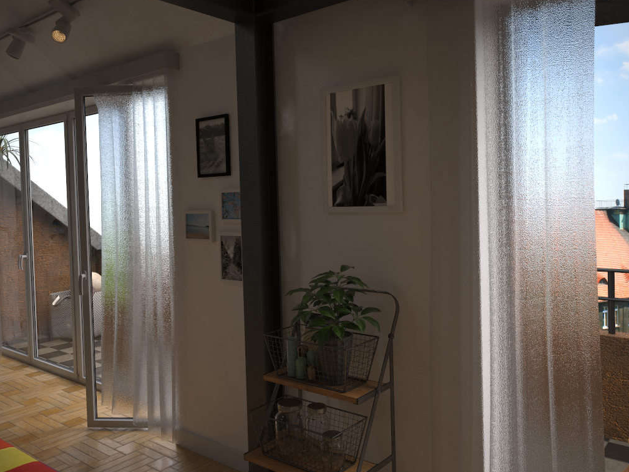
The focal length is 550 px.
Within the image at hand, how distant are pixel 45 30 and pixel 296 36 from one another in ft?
6.39

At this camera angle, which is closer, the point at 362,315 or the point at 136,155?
the point at 362,315

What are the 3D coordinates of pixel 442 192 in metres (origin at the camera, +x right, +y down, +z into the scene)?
(0.50, -0.17, 2.17)

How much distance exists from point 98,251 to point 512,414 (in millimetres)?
2723

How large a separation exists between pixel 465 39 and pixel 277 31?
3.37ft

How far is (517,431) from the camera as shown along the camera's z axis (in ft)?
6.57

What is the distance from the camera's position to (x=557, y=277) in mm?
1894

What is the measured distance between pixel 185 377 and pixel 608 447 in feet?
7.33

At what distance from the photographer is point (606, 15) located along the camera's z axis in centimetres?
201

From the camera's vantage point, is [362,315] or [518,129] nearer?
[518,129]

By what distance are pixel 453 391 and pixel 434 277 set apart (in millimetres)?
462

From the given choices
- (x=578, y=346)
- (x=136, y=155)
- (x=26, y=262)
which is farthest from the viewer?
(x=26, y=262)

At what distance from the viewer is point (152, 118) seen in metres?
3.38

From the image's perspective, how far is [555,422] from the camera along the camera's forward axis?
75.3 inches

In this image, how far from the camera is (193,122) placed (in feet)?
10.4

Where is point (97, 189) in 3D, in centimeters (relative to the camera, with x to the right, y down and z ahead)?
(-142, -31, 362)

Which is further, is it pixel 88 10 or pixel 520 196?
pixel 88 10

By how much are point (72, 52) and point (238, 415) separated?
2.59 metres

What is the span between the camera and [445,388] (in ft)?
7.29

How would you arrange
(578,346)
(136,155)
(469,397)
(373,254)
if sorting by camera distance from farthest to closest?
(136,155)
(373,254)
(469,397)
(578,346)

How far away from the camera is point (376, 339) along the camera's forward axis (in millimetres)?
2476

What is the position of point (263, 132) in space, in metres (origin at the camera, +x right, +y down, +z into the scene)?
(-0.25, -0.51, 2.72)

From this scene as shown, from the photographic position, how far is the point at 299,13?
8.33 feet
